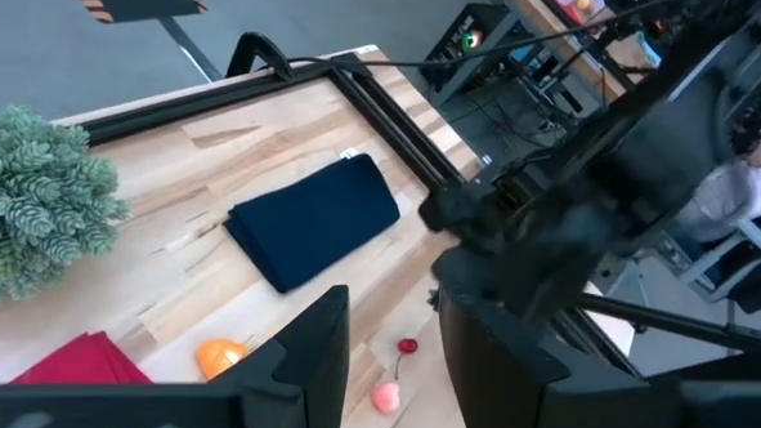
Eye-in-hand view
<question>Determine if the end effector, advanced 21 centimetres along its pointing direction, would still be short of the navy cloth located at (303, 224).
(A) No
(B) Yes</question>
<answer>B</answer>
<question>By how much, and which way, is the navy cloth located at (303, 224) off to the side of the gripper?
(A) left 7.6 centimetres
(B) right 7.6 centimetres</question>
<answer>A</answer>
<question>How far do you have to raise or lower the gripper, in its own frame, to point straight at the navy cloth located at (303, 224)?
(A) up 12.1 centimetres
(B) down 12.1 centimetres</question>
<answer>B</answer>
